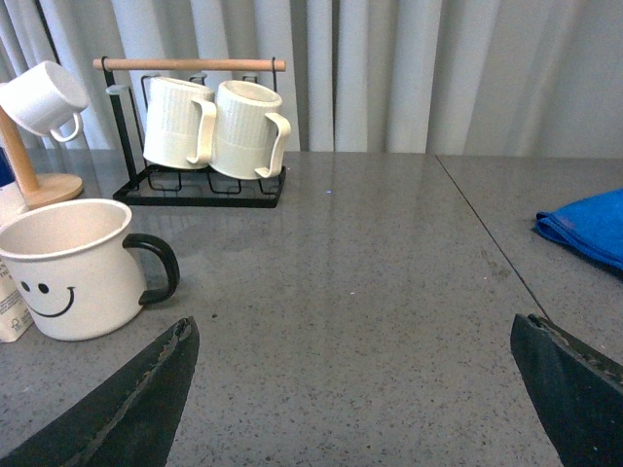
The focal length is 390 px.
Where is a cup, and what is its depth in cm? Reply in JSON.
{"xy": [74, 269], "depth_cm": 27.1}
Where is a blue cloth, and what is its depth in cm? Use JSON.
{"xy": [589, 226], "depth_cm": 42.8}
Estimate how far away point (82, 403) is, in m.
0.069
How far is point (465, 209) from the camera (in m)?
0.526
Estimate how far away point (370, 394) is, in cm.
26.7
